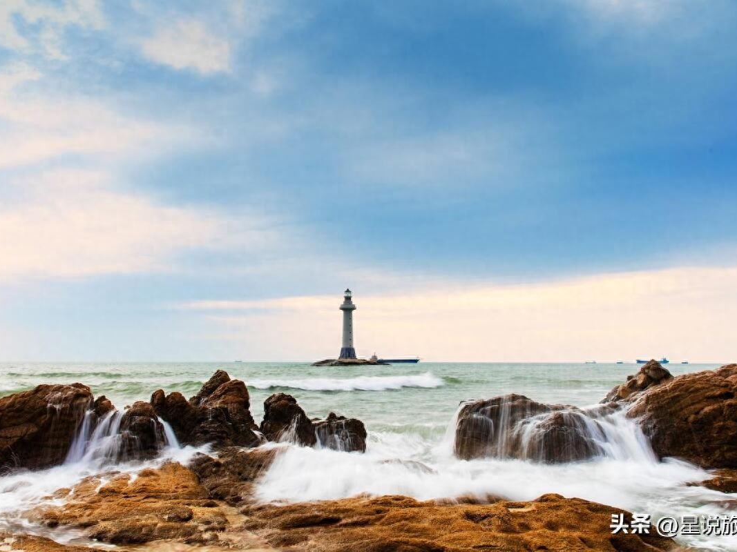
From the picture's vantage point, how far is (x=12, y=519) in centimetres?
651

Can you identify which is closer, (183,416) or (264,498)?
(264,498)

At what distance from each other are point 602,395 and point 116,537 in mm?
25879

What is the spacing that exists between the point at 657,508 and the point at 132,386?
96.2 feet

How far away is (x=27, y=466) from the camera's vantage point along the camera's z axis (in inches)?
357

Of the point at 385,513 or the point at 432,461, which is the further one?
the point at 432,461

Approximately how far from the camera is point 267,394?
30.8 meters

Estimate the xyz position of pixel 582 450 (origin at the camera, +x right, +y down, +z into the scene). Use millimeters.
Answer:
(4143, 3388, 10356)

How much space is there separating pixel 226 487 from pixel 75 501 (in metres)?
1.97

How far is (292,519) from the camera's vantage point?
5.94 m

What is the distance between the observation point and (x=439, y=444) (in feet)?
41.6

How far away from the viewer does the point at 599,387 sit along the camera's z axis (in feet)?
113

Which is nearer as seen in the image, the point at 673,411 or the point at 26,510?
the point at 26,510

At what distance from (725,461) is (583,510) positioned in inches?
209

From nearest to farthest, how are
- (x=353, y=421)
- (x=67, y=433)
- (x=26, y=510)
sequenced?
(x=26, y=510)
(x=67, y=433)
(x=353, y=421)

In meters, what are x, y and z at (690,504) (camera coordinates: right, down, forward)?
(4.51, 3.21, 7.50)

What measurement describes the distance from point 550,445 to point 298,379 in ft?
119

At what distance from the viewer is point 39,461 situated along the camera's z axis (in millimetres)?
9244

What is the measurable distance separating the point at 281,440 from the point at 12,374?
1774 inches

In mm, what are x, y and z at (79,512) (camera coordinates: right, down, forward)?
(-3514, 2887, 6476)

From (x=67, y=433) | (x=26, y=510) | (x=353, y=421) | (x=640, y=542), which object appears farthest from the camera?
(x=353, y=421)

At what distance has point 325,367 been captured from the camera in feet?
252

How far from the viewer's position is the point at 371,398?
2681cm
